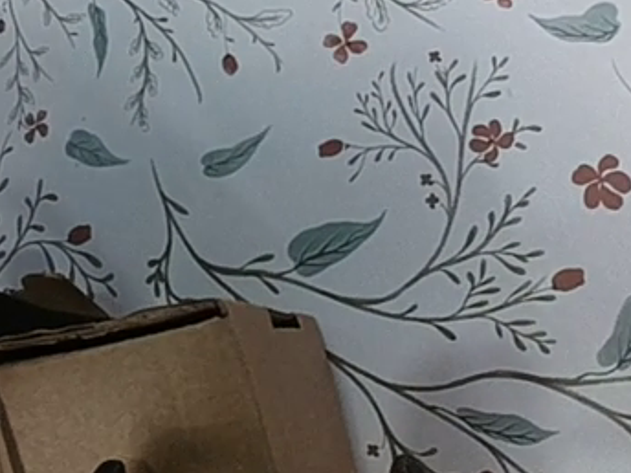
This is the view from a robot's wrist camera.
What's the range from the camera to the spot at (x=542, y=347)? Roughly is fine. 17 cm
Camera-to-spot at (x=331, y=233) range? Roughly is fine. 19 cm
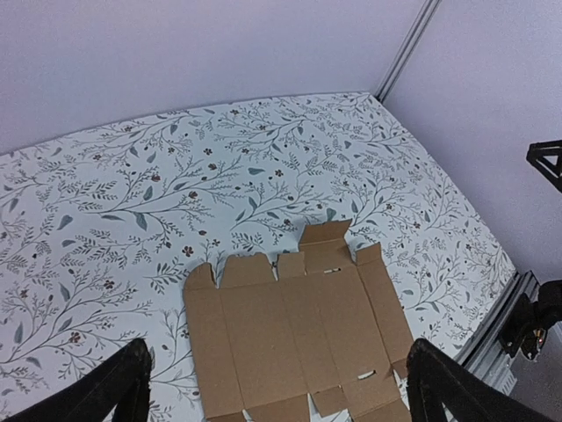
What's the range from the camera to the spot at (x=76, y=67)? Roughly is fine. 40 cm
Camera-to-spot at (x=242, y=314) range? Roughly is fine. 39 cm
